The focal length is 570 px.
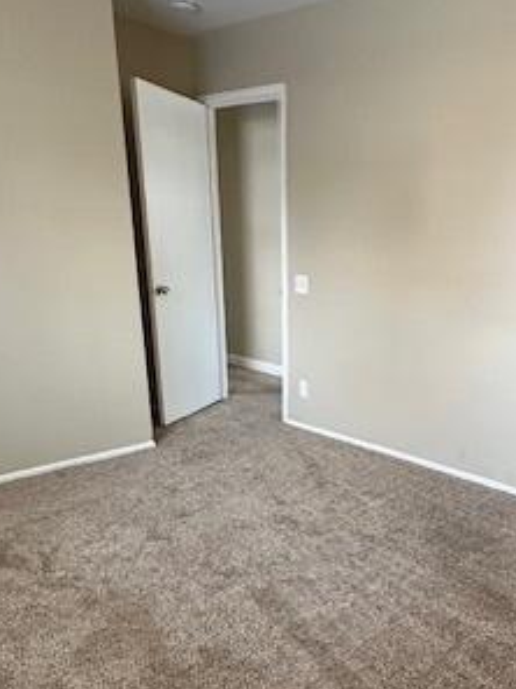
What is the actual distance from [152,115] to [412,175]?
166cm

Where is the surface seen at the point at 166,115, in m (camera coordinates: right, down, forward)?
(-0.49, -1.33, 4.16)

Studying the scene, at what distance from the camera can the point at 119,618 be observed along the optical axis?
2.07 m

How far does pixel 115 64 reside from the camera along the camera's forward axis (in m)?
3.63

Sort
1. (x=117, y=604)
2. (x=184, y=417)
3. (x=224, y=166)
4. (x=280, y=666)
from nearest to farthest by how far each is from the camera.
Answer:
(x=280, y=666) → (x=117, y=604) → (x=184, y=417) → (x=224, y=166)

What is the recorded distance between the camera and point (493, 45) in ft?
9.83

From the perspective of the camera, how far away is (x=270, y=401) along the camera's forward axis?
4.80 metres

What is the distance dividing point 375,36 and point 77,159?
1.75 metres

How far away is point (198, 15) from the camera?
433 cm

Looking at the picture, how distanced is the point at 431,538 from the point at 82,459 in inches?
86.0

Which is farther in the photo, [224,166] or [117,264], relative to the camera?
[224,166]

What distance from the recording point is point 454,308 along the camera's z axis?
3.23 metres

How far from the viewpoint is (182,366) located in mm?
4380

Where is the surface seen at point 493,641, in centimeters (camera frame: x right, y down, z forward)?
(85, 108, 176)

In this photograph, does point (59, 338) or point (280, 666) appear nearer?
point (280, 666)

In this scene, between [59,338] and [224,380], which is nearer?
[59,338]

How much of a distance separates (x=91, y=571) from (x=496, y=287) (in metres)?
2.44

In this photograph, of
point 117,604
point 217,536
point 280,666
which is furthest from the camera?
point 217,536

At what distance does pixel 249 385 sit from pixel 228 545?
280 cm

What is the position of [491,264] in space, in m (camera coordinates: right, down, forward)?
(1.27, -0.41, 3.05)

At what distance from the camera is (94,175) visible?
3.63 m

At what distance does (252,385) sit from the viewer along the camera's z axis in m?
5.31

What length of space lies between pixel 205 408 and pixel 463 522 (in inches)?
97.1
